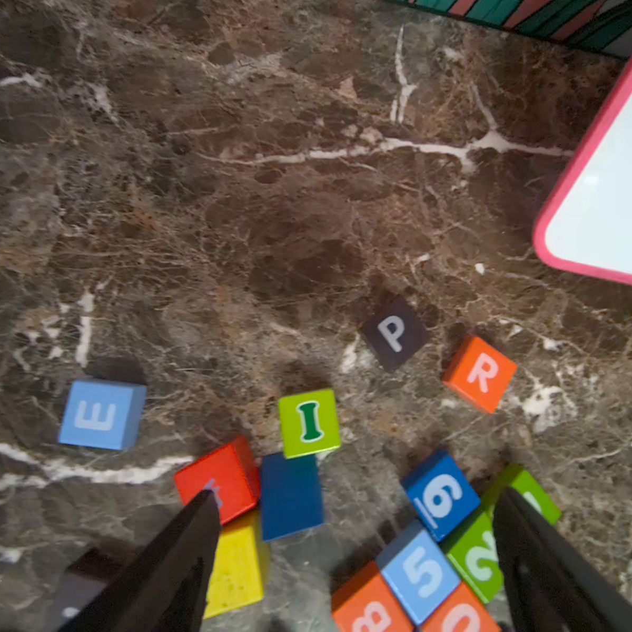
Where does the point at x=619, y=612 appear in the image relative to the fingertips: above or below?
Below
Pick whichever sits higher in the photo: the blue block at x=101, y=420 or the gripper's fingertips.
The blue block at x=101, y=420
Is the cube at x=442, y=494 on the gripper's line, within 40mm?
Nope
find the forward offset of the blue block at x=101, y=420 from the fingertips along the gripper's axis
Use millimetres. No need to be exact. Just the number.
72
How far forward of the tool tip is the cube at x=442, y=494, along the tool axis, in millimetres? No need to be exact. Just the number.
61
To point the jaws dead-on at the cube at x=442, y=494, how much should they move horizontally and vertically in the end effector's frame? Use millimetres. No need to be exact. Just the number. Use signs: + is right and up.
46, -77
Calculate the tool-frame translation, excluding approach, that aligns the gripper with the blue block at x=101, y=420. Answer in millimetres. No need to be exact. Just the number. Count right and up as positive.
-126, -39
